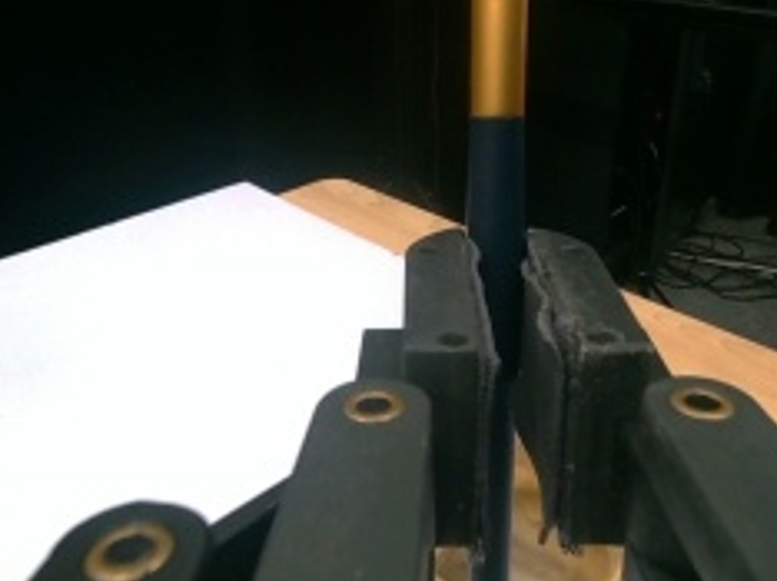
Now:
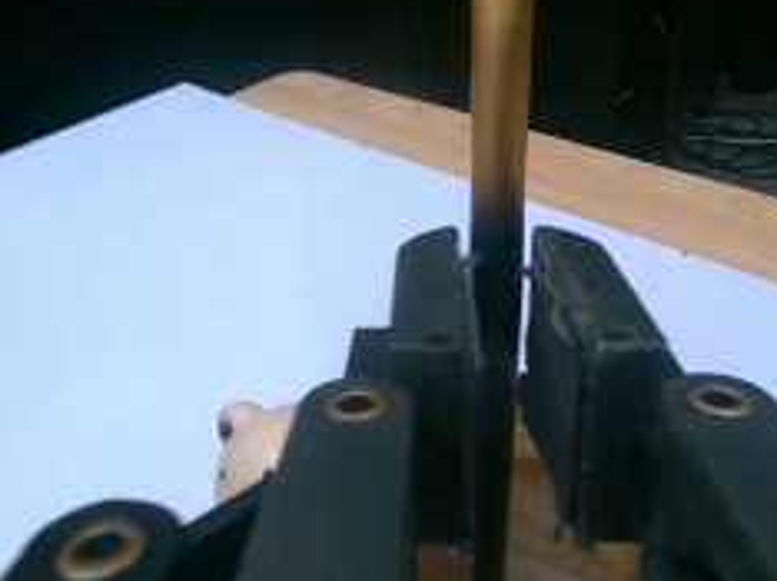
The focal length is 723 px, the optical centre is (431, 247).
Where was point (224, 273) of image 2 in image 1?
[282, 347]
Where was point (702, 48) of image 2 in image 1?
[690, 175]
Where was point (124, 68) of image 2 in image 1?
[169, 147]
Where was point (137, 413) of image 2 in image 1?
[221, 446]
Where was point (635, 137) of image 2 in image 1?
[624, 250]
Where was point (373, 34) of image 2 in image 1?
[391, 135]
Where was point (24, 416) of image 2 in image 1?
[134, 441]
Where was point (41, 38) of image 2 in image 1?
[103, 116]
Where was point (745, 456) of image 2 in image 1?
on the gripper
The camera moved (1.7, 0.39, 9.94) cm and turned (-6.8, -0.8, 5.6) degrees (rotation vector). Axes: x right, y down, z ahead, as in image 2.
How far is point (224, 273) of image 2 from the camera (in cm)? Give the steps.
Same point in image 1: (282, 347)
Lens distortion: small
Without the rotation = (282, 347) rotated by (6.8, 0.8, -5.6) degrees = (300, 274)
Parallax in x = 300 − 224 = 76 px
Pixels from centre = 300 − 431 = -131 px
Depth = (focal length × move right − pixels from centre × move ahead) ÷ parallax = (723 × 1.7 − (-131) × 9.94) ÷ 76 = (1229.1 − (-1302.14)) ÷ 76 = 2531.24 ÷ 76 = 33.3 cm
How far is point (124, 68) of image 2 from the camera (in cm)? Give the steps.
Same point in image 1: (169, 147)
Lens distortion: small
Without the rotation = (169, 147) rotated by (6.8, 0.8, -5.6) degrees = (162, 85)
Parallax in x = 162 − 124 = 38 px
Pixels from centre = 162 − 431 = -269 px
Depth = (focal length × move right − pixels from centre × move ahead) ÷ parallax = (723 × 1.7 − (-269) × 9.94) ÷ 38 = (1229.1 − (-2673.86)) ÷ 38 = 3902.96 ÷ 38 = 102.7 cm
